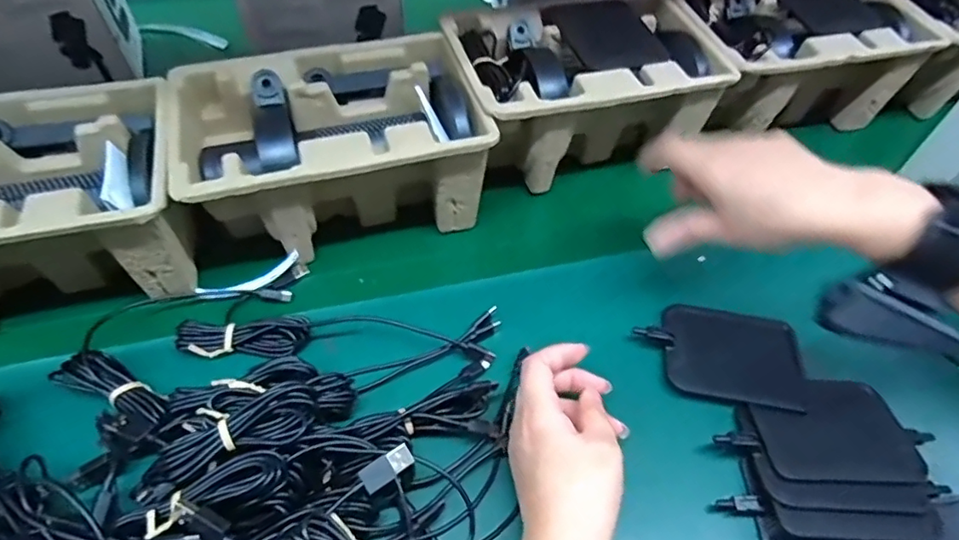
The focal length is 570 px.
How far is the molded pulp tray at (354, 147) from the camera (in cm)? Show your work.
Opposite edges: (169, 172), (499, 132)
Physical size ≈ 26.8 cm
Size in the image = √((499 - 169)² + (172 - 132)²) = 332 px
Distance from the camera = focal length · physical size / size in the image = 570 · 26.8 / 332 = 46.0 cm
